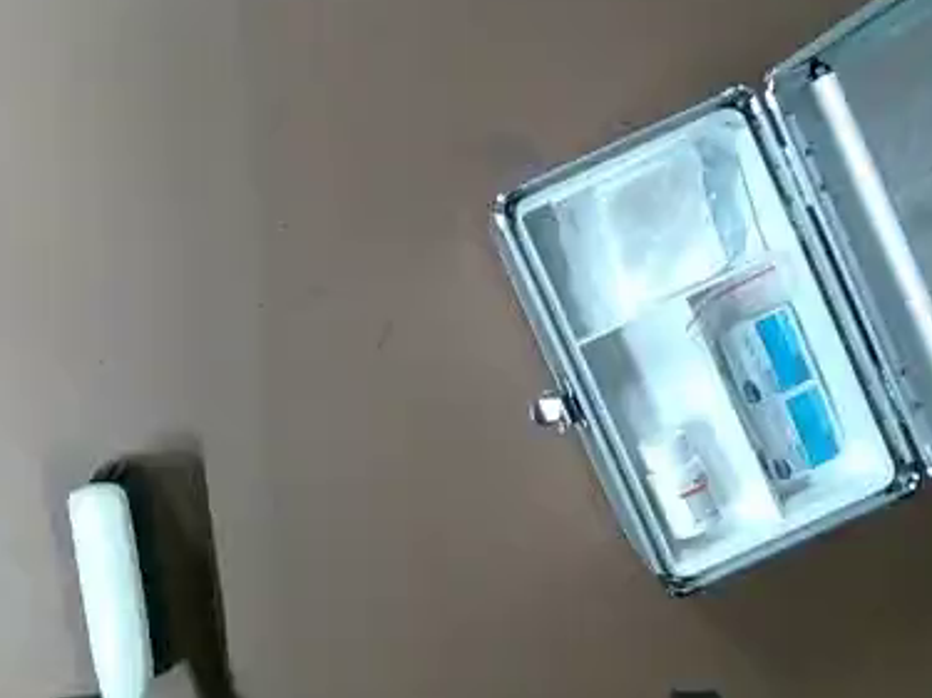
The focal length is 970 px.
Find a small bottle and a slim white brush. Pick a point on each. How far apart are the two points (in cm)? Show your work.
Small bottle: pixel (677, 473), depth ≈ 55.3 cm
Slim white brush: pixel (95, 507), depth ≈ 60.5 cm
Offset in the image plane ≈ 35.5 cm
Depth offset = 60.5 - 55.3 = 5.2 cm
Distance = sqrt(offset in the image plane^2 + depth offset^2) = sqrt(35.5^2 + 5.2^2) = 35.9 cm
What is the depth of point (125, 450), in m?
0.659
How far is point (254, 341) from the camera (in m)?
0.656
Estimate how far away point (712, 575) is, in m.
0.548
